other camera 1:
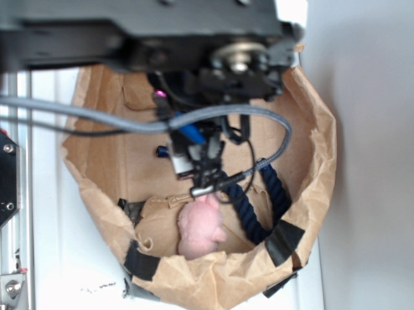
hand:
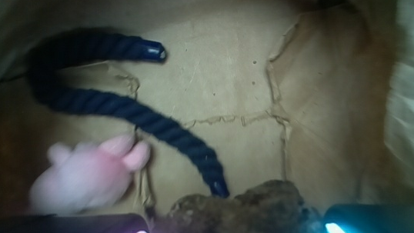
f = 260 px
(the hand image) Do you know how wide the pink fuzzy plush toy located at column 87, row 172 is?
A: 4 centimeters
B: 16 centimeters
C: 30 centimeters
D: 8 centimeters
A: 4 centimeters
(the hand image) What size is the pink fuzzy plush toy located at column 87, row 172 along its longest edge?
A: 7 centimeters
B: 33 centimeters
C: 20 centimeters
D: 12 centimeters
A: 7 centimeters
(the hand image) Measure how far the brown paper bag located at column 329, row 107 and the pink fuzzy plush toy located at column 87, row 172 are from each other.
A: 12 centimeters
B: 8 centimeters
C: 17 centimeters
C: 17 centimeters
